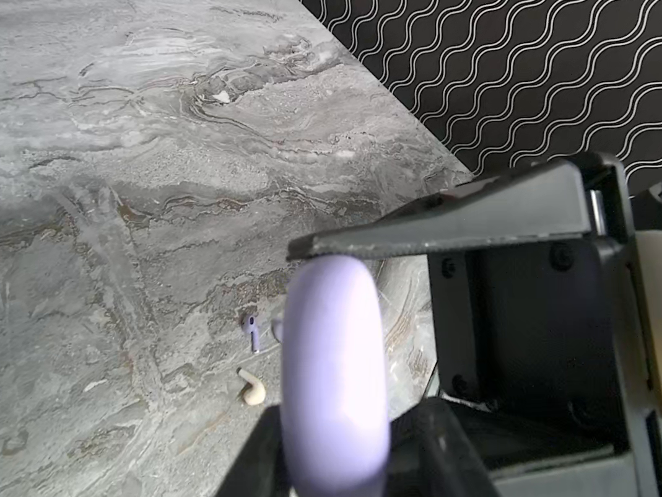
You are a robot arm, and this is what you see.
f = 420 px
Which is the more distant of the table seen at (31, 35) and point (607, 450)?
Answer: The more distant is the table seen at (31, 35).
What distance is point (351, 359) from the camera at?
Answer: I'd estimate 8.3 cm.
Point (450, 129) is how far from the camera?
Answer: 73.8 cm or so.
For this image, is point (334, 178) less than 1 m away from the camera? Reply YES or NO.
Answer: YES
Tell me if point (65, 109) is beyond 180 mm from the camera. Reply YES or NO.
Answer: YES
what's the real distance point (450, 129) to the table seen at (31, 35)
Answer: Around 61.6 cm, point to point.
